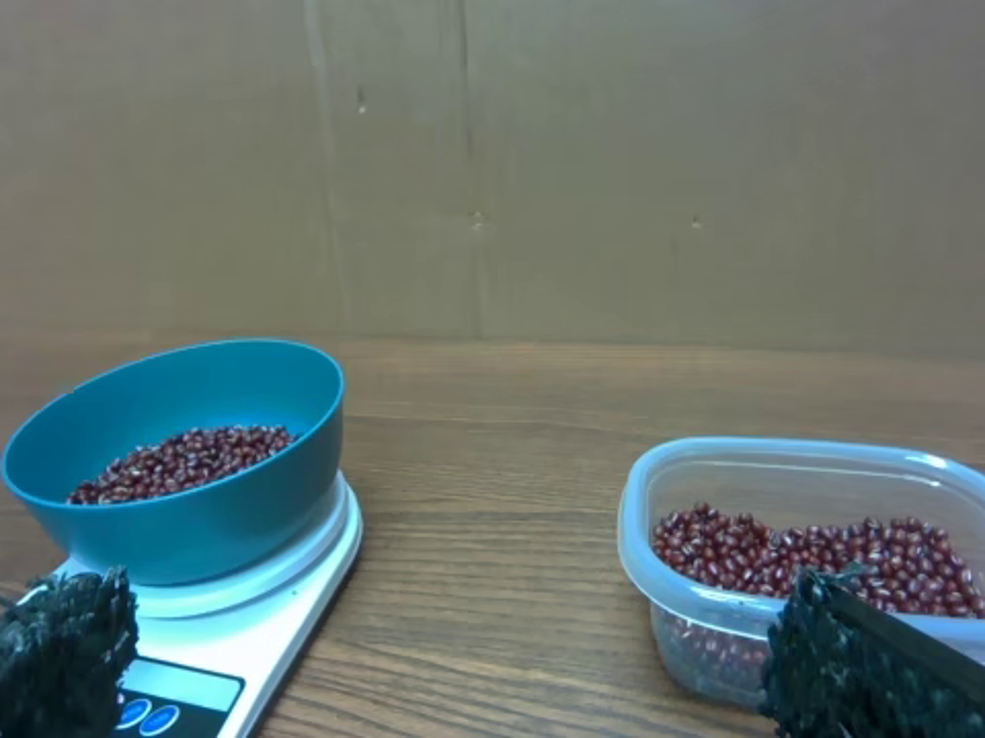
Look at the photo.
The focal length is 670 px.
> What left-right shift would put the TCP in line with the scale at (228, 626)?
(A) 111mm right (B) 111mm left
(B) 111mm left
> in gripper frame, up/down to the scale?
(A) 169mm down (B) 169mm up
(A) 169mm down
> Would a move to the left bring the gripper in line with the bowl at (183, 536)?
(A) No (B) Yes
(B) Yes
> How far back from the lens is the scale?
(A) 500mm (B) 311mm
(B) 311mm
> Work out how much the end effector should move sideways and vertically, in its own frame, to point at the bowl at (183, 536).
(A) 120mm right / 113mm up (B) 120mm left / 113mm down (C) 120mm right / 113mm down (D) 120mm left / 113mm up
(B) 120mm left / 113mm down
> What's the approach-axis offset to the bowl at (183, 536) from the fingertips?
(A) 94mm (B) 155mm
(B) 155mm
